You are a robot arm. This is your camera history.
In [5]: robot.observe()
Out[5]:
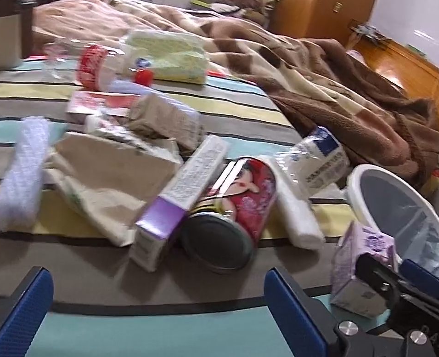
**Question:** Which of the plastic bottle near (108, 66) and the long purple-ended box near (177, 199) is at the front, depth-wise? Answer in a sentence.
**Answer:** The long purple-ended box is closest.

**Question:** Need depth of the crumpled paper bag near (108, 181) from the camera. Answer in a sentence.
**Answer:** I'd say 20.0 centimeters.

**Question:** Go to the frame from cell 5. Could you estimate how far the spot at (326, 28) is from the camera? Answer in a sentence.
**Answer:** That's 186.5 centimeters.

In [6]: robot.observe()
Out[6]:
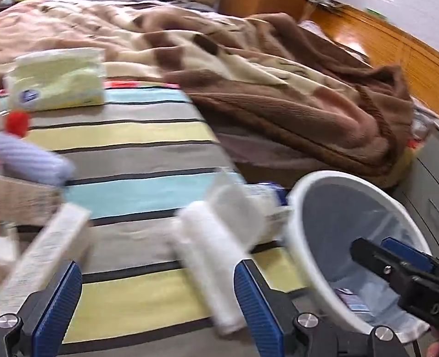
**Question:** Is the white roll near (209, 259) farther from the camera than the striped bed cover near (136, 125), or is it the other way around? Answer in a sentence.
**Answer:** I'd go with the striped bed cover.

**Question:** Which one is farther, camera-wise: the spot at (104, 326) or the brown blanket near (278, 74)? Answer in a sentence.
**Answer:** The brown blanket near (278, 74), it's more distant.

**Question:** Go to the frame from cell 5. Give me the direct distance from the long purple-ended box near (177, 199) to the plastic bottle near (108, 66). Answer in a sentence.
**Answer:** It's about 22.5 centimeters.

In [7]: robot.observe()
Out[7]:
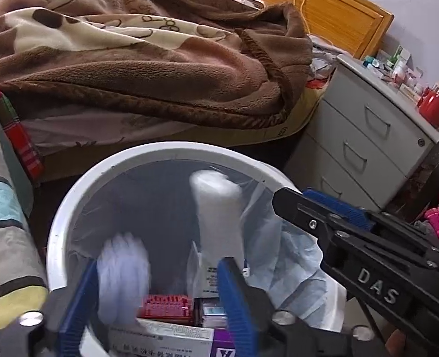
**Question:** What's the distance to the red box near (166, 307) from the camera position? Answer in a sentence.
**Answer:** The camera is 27.3 centimeters from the red box near (166, 307).

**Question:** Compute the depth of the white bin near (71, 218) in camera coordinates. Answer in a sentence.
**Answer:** The camera is 17.7 centimeters from the white bin near (71, 218).

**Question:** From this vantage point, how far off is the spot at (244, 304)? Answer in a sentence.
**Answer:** The spot at (244, 304) sits about 8.5 centimeters away.

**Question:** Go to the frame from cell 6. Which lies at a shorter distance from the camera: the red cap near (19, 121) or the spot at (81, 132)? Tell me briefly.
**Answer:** Going with the red cap near (19, 121).

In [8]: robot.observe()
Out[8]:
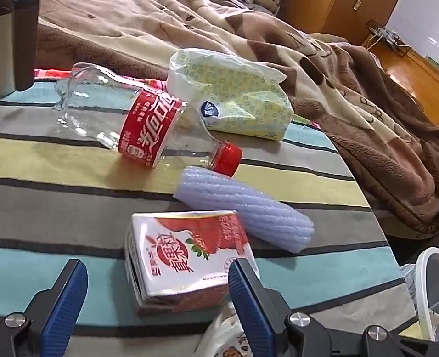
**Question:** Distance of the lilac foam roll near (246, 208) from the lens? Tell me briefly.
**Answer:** 20.3 centimeters or so.

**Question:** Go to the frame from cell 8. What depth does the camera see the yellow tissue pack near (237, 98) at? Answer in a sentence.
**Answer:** I'd estimate 29.4 centimeters.

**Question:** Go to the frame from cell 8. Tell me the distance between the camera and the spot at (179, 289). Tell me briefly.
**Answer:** Close to 13.1 centimeters.

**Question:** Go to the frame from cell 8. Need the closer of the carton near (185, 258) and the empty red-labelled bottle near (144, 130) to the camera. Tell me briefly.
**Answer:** Closer: the carton

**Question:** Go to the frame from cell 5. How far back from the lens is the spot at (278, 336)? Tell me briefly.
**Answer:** Close to 16.6 centimeters.

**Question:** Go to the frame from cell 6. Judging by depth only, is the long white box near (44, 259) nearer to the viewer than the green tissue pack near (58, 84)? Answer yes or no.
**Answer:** yes

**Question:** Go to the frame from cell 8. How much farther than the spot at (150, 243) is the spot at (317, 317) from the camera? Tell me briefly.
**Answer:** Around 5.3 centimeters, I think.

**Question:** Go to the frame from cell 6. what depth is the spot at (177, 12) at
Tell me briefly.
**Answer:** 81.0 centimeters.

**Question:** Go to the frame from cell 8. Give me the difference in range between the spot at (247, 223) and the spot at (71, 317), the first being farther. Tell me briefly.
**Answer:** By about 12.4 centimeters.

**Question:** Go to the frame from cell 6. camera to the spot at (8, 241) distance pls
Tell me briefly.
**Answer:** 14.1 centimeters, roughly.

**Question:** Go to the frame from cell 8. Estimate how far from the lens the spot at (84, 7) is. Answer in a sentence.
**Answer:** I'd estimate 51.9 centimeters.

